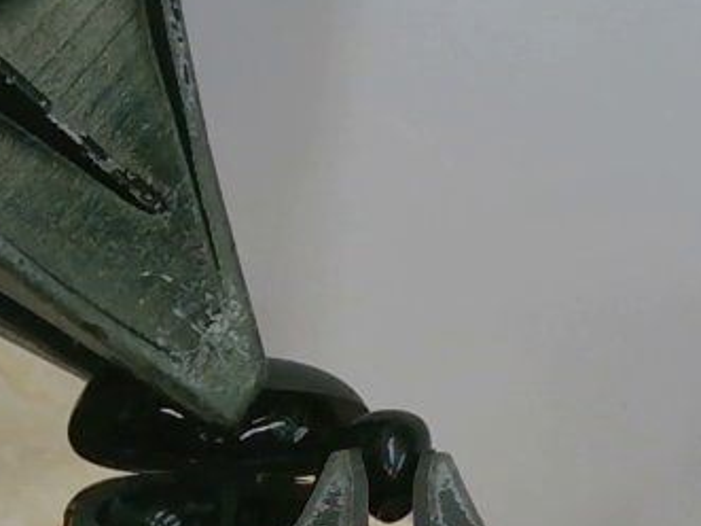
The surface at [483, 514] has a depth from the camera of 65.3cm.
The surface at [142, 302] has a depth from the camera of 14.8cm.
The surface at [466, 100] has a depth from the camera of 61.7cm.
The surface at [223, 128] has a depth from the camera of 73.1cm.
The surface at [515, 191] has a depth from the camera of 60.6cm.
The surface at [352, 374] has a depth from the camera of 70.0cm.
